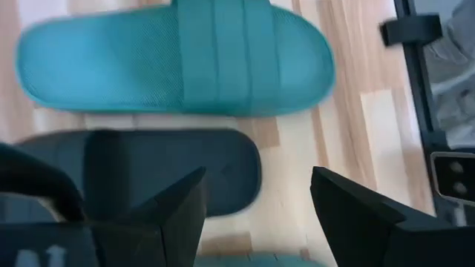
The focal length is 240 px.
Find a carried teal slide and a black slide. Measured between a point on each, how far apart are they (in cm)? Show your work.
Carried teal slide: at (230, 58), depth ≈ 16.7 cm
Black slide: at (121, 164), depth ≈ 19.7 cm
Gap across the image ≈ 11.9 cm
Depth gap = 19.7 − 16.7 = 3.0 cm
Total distance = √(gap across the image² + depth gap²) = √(11.9² + 3.0²) = 12.3 cm
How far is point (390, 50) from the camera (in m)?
0.239
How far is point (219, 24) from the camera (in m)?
0.165
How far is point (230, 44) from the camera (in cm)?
16.7
